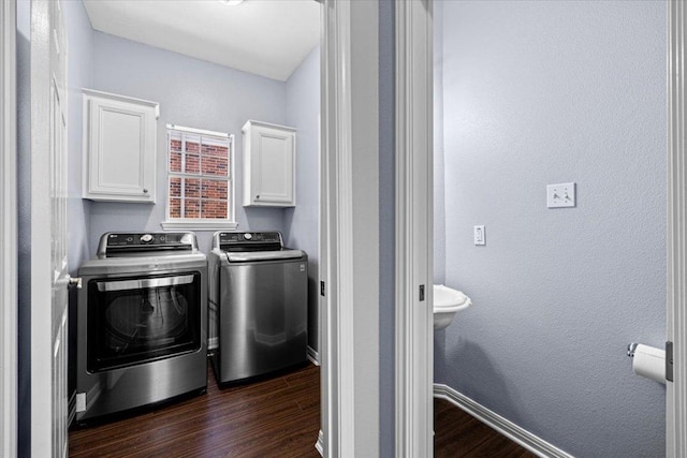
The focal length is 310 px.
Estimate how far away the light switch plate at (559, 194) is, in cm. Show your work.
Endpoints: (545, 195), (576, 195)
Physical span ≈ 14.2 cm
Span in pixels = 576 - 545 = 31 px
Distance from the camera = focal length * physical span / span in pixels = 310 * 14.2 / 31 = 142.0 cm
